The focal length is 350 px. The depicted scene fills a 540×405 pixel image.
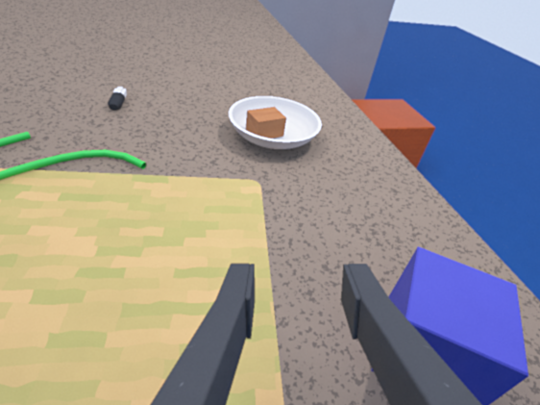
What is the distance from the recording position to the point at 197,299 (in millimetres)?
227

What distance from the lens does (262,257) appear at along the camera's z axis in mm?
260

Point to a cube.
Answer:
[465, 321]

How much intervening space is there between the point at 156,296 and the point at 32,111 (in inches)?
11.00

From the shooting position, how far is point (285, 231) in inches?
11.16

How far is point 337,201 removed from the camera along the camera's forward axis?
0.32 metres

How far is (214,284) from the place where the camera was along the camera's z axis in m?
0.24

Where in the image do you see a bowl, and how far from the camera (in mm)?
[295, 125], 408 mm

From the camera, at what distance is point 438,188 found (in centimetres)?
187.3

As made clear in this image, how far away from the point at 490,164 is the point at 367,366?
2.36 m

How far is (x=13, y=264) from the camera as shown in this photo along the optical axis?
0.758 ft

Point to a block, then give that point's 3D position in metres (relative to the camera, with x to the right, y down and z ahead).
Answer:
(265, 122), at (-0.004, -0.083, 0.361)

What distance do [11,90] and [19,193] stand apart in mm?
194

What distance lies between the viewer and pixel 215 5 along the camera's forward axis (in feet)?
2.68

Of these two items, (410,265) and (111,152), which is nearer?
(410,265)

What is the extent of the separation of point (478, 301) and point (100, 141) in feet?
1.12

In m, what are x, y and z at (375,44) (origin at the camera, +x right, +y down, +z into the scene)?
(0.586, -0.876, 1.913)

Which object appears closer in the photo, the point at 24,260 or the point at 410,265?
the point at 410,265

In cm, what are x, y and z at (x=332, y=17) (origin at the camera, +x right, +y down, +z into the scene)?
(32.2, -94.1, 175.8)

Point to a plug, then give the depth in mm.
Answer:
[117, 99], 390 mm
